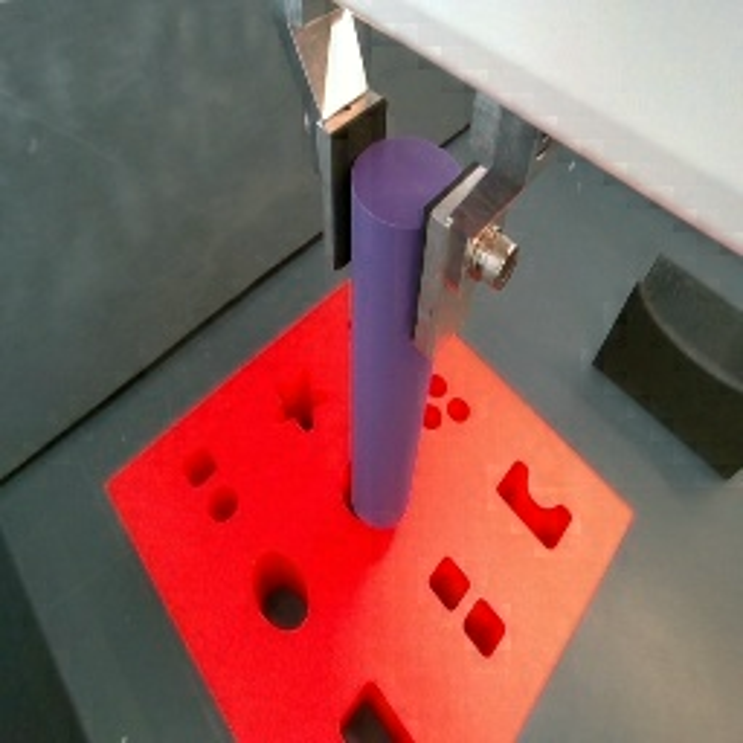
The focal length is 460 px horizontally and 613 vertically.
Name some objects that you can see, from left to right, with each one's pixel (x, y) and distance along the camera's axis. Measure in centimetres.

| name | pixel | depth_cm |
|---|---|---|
| red board with holes | [300, 619] | 28.4 |
| black curved block | [674, 343] | 33.5 |

